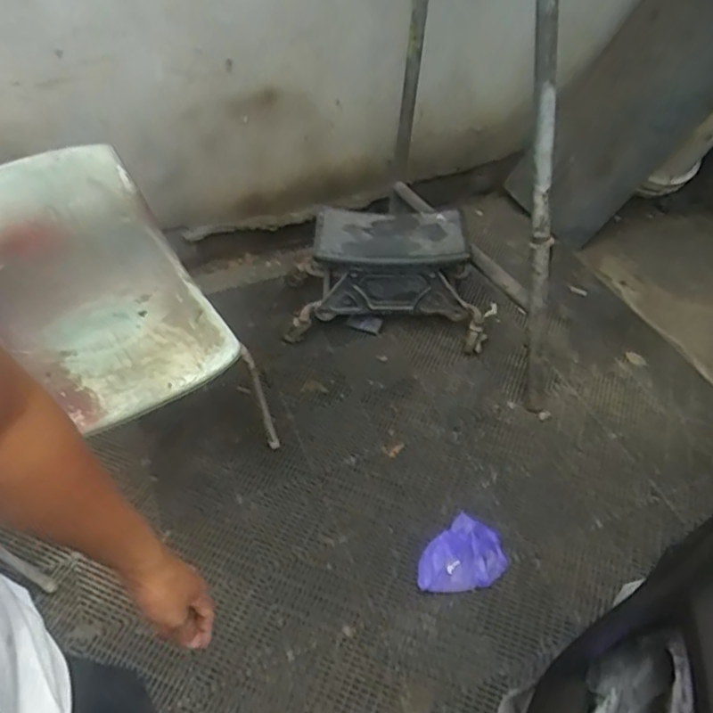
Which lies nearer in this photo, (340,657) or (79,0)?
(340,657)

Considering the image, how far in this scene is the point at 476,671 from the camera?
1.24 metres

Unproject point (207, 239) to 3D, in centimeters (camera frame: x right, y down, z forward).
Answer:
(-56.3, -44.2, 227.0)

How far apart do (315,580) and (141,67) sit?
145.7cm

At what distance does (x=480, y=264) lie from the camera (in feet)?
5.52

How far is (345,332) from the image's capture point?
1830mm

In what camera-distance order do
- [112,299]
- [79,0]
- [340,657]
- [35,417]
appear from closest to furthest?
[35,417], [340,657], [112,299], [79,0]

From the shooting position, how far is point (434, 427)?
165.8 cm

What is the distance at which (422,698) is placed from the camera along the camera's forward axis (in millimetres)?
1218

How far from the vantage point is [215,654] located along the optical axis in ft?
4.17

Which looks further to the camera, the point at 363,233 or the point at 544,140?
the point at 363,233

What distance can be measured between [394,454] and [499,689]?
60.3 centimetres

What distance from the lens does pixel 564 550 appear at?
1436 millimetres

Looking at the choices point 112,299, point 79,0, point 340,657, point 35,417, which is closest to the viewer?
point 35,417

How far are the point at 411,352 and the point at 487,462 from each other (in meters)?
0.42

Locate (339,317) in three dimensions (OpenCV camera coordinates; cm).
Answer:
(-5.4, -12.1, 187.3)

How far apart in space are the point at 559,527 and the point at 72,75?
1.75 metres

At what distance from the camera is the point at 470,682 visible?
122.9 centimetres

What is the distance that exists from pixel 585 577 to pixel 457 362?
698 millimetres

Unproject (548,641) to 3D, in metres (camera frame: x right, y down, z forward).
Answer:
(0.412, 0.611, 1.291)

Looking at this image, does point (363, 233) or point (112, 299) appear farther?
point (363, 233)

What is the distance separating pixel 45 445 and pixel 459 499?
1220mm

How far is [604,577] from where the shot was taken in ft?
4.47
